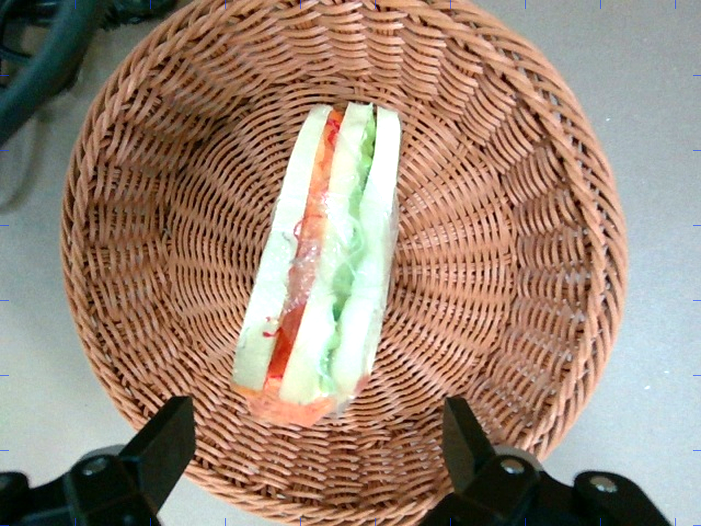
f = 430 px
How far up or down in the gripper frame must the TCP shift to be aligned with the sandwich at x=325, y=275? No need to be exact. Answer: up: 5 cm
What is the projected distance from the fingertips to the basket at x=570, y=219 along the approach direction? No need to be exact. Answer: about 5 cm
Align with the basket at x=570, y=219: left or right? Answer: right
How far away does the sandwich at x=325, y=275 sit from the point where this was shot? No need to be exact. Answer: about 17 cm
